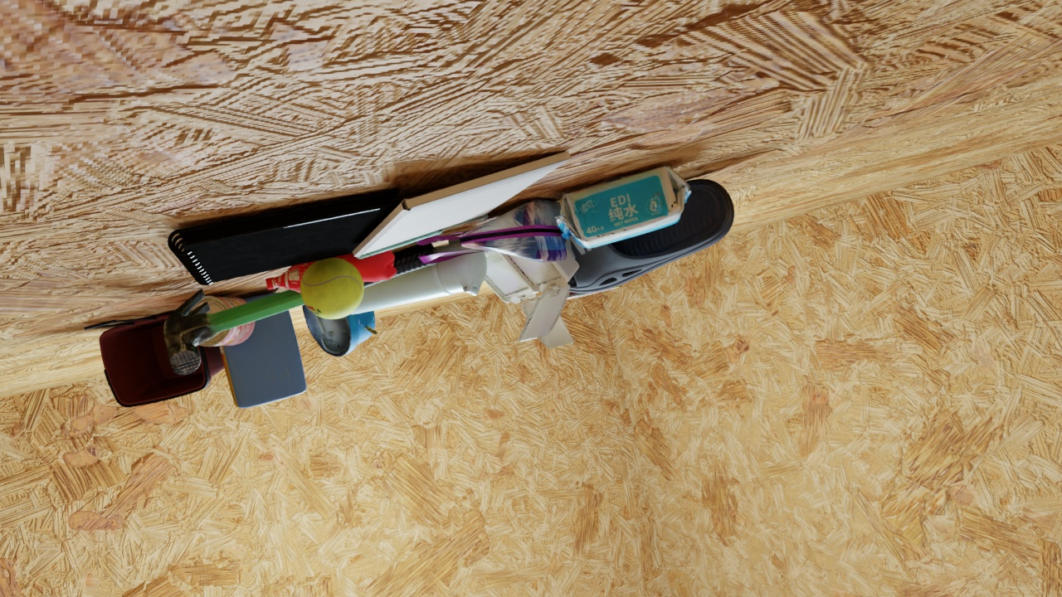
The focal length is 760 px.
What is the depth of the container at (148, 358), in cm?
107.6
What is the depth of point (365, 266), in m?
0.83
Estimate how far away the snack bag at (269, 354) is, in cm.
115.6
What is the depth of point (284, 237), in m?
0.66
